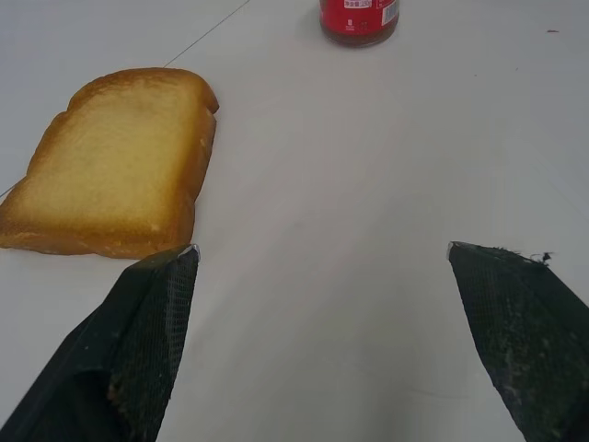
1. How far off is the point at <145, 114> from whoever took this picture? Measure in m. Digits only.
0.231
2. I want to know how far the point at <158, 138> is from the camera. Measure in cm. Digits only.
21.9
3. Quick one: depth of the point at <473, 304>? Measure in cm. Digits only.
8.9
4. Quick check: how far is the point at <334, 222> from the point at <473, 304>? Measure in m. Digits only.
0.109
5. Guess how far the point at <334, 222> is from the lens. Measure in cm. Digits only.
19.3
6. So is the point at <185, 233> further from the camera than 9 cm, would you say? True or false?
true
